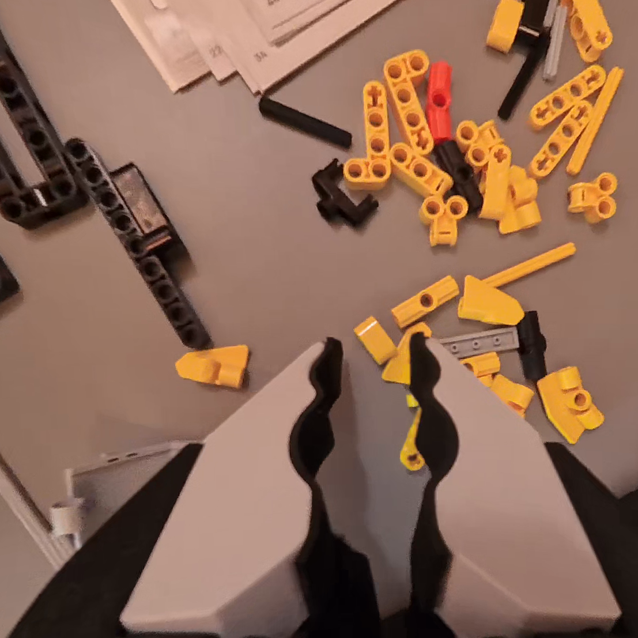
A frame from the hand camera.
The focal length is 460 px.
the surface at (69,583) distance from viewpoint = 0.07 m
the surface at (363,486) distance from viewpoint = 0.16 m
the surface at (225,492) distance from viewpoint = 0.08 m
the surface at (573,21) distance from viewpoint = 0.17 m
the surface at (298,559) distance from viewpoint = 0.07 m
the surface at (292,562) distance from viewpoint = 0.07 m
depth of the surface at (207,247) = 0.17 m
